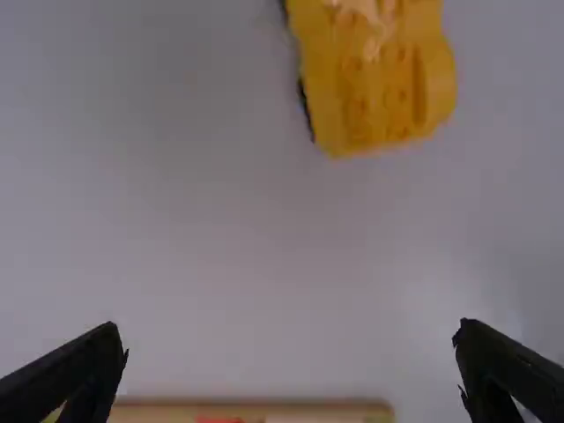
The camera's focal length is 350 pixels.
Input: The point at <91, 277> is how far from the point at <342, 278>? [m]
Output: 0.165m
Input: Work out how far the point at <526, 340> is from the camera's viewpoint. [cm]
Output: 29.2cm
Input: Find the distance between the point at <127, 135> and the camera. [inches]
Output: 6.5in
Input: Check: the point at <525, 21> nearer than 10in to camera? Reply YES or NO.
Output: YES
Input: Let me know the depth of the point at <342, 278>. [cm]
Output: 23.4cm
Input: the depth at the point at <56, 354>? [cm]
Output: 7.2cm
